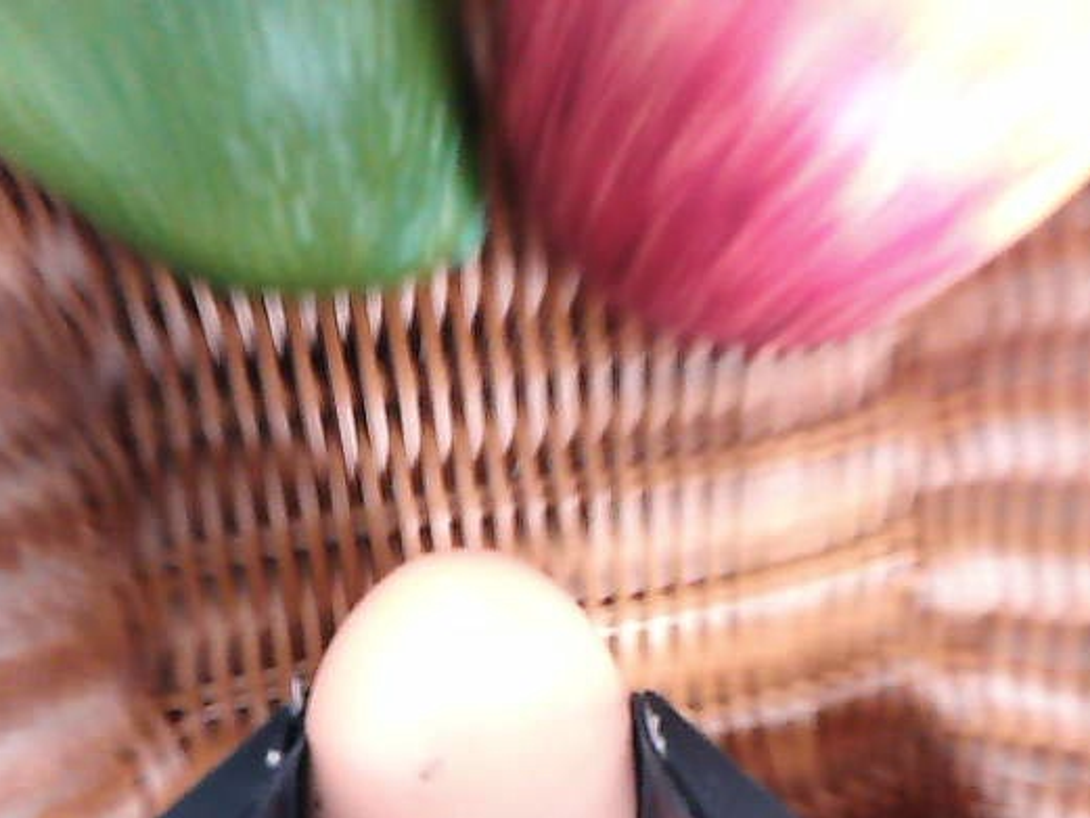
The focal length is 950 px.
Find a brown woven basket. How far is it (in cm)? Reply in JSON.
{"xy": [101, 490], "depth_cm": 14.7}
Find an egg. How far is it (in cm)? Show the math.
Pixel: (473, 804)
Edge pixels: (310, 778), (632, 778)
Apparent size = 632 - 310 = 322 px
Physical size ≈ 3.7 cm
Depth = focal length * physical size / apparent size = 950 * 3.7 / 322 = 10.9 cm
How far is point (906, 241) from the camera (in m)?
0.09
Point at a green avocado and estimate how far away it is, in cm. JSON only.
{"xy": [277, 145], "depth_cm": 10.4}
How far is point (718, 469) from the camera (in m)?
0.16
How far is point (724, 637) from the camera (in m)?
0.17
